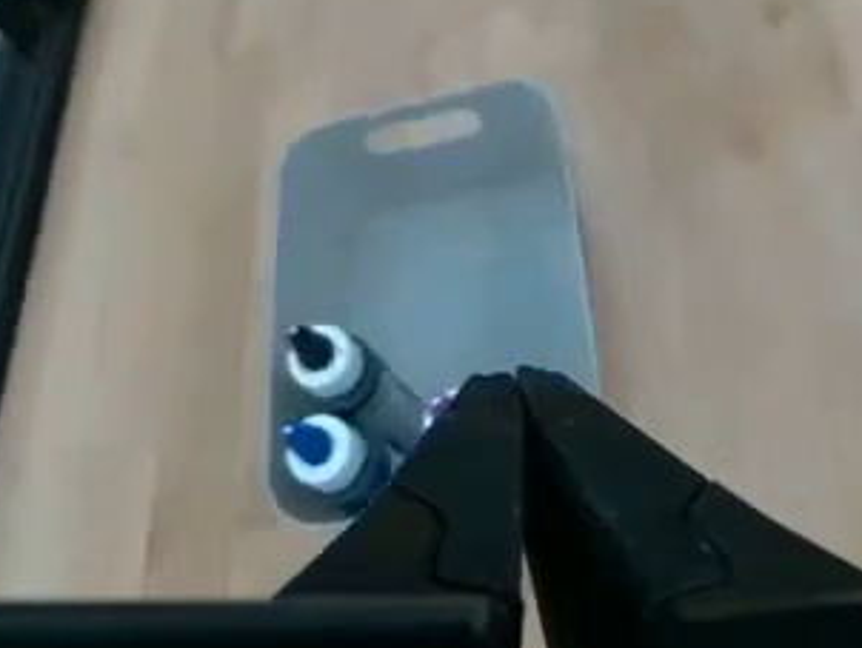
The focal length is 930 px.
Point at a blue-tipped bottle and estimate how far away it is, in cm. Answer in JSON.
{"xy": [335, 461], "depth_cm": 35.1}
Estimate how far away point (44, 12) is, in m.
0.687
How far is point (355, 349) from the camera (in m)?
0.374
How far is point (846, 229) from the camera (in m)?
0.433
